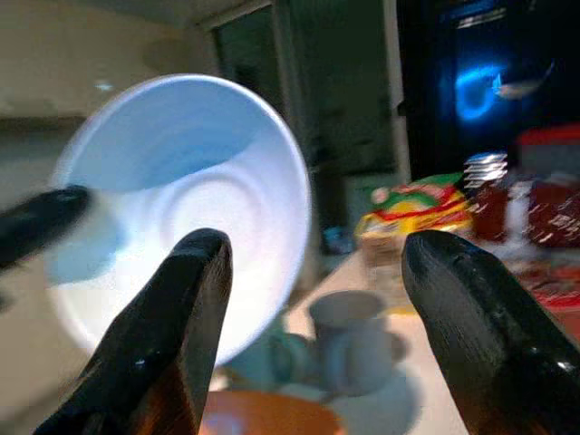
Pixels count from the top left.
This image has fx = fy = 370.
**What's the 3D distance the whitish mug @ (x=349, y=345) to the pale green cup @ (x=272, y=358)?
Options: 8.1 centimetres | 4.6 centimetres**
8.1 centimetres

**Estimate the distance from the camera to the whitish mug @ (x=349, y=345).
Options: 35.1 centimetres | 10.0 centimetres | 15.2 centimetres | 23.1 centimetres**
35.1 centimetres

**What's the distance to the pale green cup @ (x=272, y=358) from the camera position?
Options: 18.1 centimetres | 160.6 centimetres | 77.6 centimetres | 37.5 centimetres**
37.5 centimetres

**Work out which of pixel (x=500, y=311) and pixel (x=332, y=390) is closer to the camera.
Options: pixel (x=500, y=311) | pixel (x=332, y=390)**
pixel (x=500, y=311)

